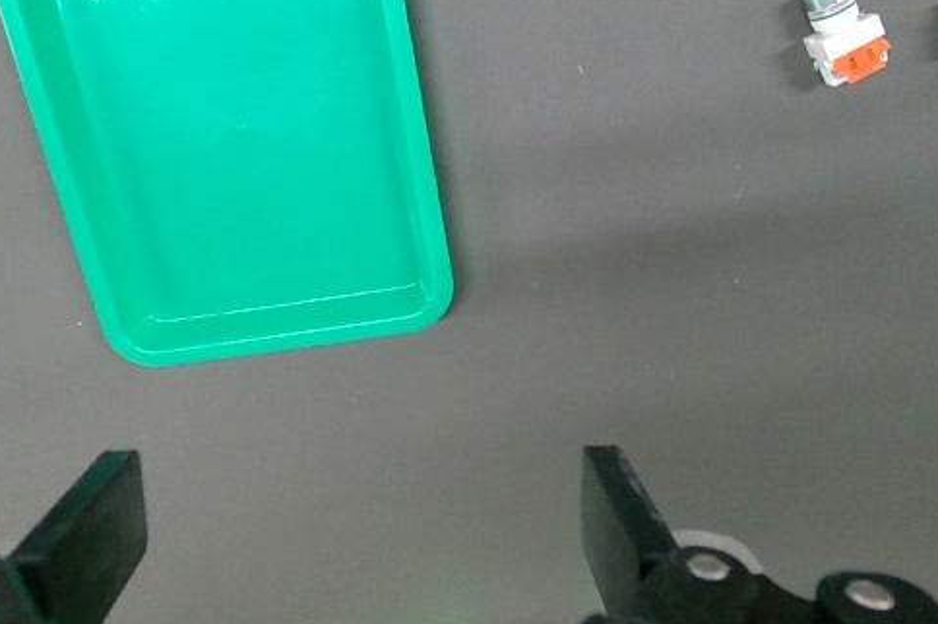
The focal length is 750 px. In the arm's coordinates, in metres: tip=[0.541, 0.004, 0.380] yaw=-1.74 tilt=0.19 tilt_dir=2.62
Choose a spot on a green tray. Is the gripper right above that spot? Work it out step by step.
Green tray: pixel (206, 16)
Going straight down, the gripper lands at: (431, 166)
Error right in the picture ≈ -0.154 m
Error up in the picture ≈ 0.101 m
Picture right, in the arm's axes = (cos(yaw), sin(yaw)) = (cos(-1.74), sin(-1.74)) = (-0.168, -0.986)
Picture up, in the arm's axes = (-sin(yaw), cos(yaw)) = (0.986, -0.168)
Move = error right · picture right + error up · picture up = -0.154 · (-0.168, -0.986) + 0.101 · (0.986, -0.168) = (0.125, 0.135) m
Target = tip + move = (0.541, 0.004) + (0.125, 0.135) = (0.666, 0.139) m
Length of the move = √(0.125² + 0.135²) = 0.184 m
Lined up (within 0.02 m)? 0.184 ≥ 0.02, so no
